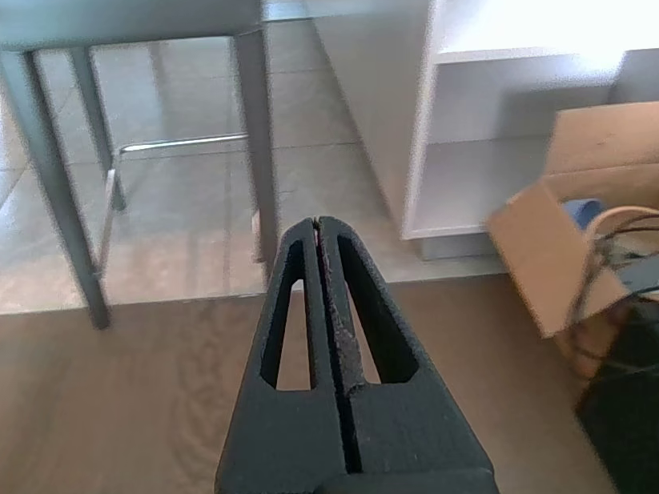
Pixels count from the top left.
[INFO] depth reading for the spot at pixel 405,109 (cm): 92.8
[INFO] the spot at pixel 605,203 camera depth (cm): 102.2
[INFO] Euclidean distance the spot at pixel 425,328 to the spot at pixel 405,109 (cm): 39.8
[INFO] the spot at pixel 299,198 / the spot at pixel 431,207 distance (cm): 37.7
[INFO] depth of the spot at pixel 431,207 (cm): 105.9
